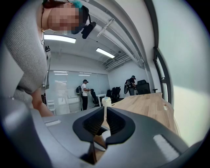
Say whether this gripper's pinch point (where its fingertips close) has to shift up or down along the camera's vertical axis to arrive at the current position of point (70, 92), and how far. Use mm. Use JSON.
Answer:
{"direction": "down", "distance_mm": 518}

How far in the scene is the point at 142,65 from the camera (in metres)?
2.549

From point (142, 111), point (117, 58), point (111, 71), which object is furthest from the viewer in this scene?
point (111, 71)

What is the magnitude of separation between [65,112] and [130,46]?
12.994 feet

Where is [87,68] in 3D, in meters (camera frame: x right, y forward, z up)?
(-1.272, 3.335, 0.977)

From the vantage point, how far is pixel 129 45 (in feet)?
3.521

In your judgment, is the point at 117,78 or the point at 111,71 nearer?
the point at 117,78

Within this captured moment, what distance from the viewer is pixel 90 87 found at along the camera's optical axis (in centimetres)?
324.8

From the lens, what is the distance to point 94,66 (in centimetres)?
371.2

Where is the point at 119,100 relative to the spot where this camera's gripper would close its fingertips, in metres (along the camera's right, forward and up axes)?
(1.041, 3.382, -1.294)

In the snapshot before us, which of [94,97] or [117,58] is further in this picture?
[117,58]

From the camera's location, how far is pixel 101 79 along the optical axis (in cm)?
401.3

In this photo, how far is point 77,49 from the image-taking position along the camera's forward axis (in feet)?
7.676

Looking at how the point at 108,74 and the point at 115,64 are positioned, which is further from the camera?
the point at 108,74

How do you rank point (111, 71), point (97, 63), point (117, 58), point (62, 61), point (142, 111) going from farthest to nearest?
point (111, 71) → point (97, 63) → point (117, 58) → point (62, 61) → point (142, 111)

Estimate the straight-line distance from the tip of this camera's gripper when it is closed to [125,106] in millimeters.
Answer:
615

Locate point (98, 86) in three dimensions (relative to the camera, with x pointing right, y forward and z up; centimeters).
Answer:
(-55.9, 369.6, -30.0)

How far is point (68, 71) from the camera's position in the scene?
8.179 ft

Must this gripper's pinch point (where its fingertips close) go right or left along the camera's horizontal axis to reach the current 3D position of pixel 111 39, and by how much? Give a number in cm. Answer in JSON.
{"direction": "right", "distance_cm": 12.1}

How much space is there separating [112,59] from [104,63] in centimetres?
93.2

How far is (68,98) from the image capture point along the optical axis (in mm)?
2257

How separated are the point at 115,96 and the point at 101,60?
9.859 feet

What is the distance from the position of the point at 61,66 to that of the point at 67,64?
1.330 feet

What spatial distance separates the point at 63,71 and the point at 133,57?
3634mm

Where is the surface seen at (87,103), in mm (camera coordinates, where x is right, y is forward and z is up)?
(-1133, 2898, -1312)

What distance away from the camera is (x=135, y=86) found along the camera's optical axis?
1708 mm

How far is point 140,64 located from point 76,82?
3982mm
